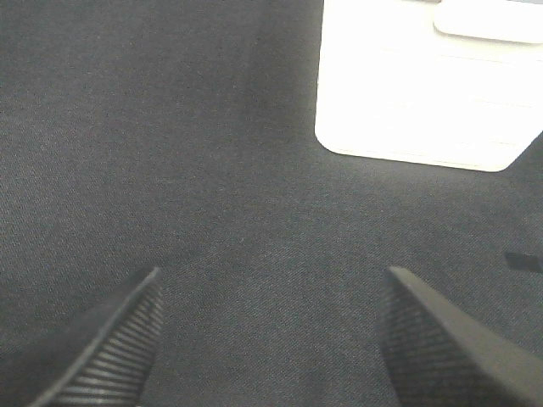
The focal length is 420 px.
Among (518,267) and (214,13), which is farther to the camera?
(214,13)

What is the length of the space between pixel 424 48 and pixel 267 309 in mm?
252

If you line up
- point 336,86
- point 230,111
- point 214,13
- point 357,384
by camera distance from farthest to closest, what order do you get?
point 214,13 > point 230,111 > point 336,86 > point 357,384

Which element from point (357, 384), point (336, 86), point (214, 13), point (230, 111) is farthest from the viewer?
point (214, 13)

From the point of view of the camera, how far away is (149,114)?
0.489 metres

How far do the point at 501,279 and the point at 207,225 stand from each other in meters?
0.281

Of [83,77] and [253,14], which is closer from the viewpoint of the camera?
[83,77]

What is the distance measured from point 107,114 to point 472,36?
37.5cm

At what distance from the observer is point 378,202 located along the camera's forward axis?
1.446 ft

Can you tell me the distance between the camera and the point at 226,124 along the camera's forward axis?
489 millimetres

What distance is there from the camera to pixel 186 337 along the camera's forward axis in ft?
1.138

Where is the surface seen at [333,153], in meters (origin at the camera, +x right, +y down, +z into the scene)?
(0.070, -0.039, 0.474)

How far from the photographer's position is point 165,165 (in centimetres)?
44.8

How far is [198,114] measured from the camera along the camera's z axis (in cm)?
49.6

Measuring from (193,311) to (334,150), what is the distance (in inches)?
8.92

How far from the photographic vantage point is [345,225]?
42.1 centimetres

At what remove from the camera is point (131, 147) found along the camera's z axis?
45.8 cm

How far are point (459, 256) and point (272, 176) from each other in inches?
7.83

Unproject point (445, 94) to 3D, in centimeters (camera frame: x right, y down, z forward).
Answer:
(15.6, -8.5, 38.5)

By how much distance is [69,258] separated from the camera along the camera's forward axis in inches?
14.96

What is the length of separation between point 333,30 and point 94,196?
273mm

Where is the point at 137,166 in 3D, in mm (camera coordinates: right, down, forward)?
(-141, -23, 445)

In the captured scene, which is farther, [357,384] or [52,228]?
[52,228]
